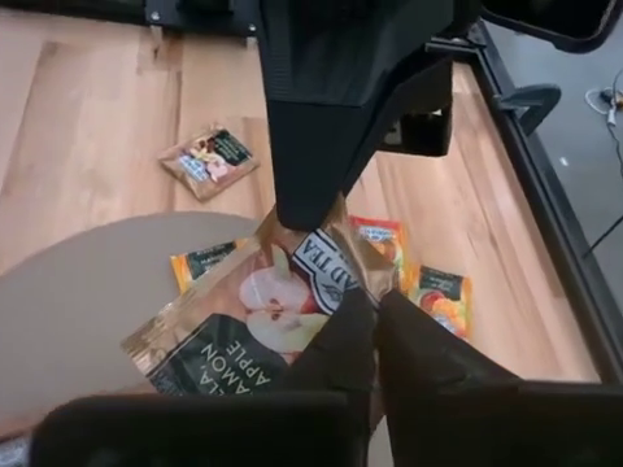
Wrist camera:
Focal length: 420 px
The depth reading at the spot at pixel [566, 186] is 178.4 centimeters.
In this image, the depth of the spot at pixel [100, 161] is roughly 39.4 centimeters.
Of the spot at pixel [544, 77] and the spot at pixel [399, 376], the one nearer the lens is the spot at pixel [399, 376].
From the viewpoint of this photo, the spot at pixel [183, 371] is 11.8 centimeters away.
